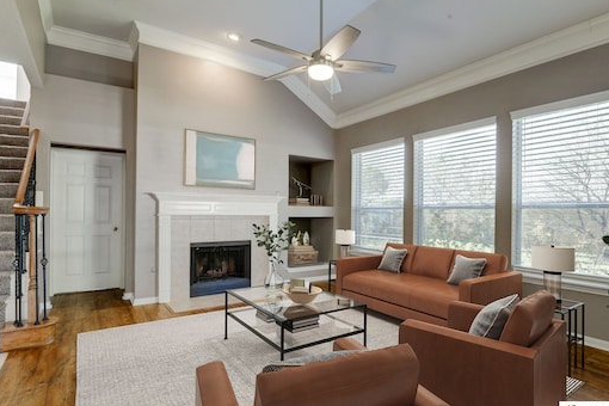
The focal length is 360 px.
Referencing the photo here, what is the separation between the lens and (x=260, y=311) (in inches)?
120

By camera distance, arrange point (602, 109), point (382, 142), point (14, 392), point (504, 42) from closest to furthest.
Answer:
point (14, 392)
point (602, 109)
point (504, 42)
point (382, 142)

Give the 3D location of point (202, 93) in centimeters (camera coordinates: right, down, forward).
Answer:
(-148, -159, 528)

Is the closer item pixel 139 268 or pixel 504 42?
pixel 504 42

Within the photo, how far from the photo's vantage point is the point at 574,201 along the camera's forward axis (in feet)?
11.5

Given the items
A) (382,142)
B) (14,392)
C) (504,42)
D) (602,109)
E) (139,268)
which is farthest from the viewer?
(382,142)

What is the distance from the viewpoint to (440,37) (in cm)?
417

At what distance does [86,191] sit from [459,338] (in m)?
5.23

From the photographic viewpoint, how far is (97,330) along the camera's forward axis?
12.4ft

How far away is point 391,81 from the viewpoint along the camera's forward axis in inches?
207

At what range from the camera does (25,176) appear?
143 inches

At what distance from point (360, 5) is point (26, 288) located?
4.64 metres

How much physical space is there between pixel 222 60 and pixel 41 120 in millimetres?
2463

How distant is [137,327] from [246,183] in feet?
8.39

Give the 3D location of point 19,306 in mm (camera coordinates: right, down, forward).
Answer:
(-2597, 946, 3382)

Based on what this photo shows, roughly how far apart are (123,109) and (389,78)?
12.5ft

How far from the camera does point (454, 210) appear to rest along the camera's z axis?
186 inches

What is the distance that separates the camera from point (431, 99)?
5.02 metres

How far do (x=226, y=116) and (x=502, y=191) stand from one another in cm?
396

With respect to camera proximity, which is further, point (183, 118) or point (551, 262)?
point (183, 118)

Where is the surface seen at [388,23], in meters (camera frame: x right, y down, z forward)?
(1.01, -2.15, 4.24)

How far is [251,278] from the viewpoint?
18.3 feet

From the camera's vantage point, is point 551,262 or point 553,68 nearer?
point 551,262
